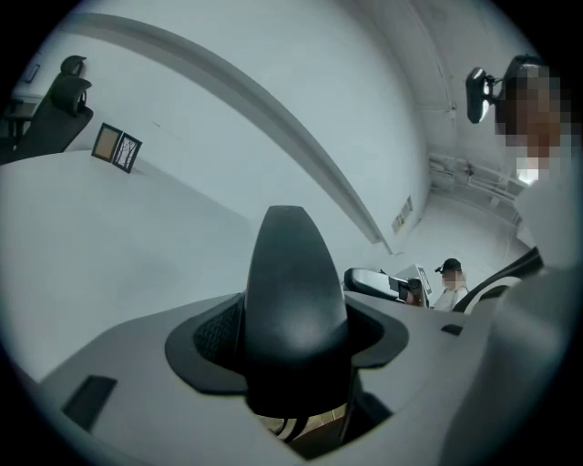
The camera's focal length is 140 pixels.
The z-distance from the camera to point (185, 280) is 11.4 inches.
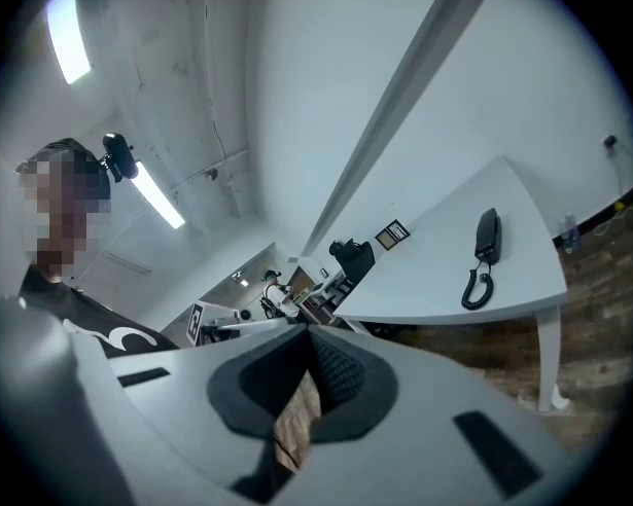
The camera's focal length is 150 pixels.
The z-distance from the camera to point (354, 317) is 25.5 inches.
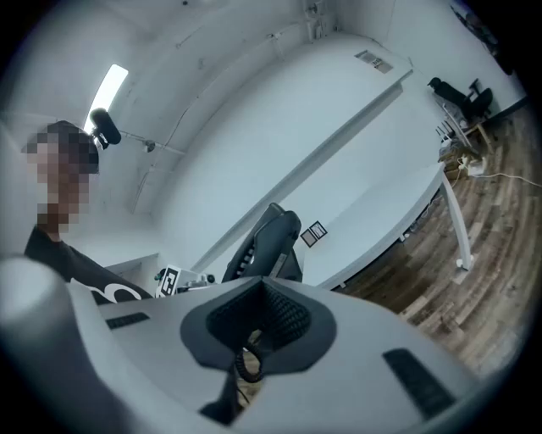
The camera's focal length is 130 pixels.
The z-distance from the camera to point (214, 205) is 61.2 inches.
